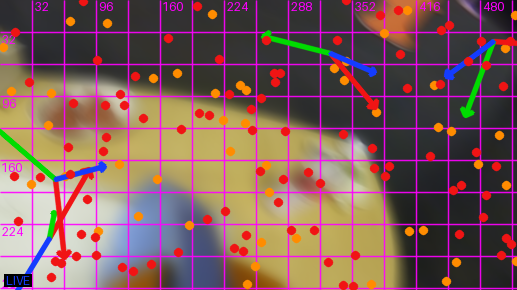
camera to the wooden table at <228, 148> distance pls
Roughly 44.7 cm from the viewpoint.
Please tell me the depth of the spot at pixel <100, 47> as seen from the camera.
About 42.8 cm.
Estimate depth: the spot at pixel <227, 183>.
39.8 cm or so.
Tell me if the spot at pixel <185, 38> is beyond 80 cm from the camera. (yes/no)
no
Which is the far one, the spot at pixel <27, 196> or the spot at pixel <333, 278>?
Looks like the spot at pixel <333, 278>.
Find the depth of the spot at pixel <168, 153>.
About 38.7 cm.
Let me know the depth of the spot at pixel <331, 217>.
That's 44.7 cm.
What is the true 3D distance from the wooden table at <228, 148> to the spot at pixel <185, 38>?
About 26.7 cm apart.
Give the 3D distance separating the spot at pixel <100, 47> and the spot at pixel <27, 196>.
Estimated: 38.7 cm.
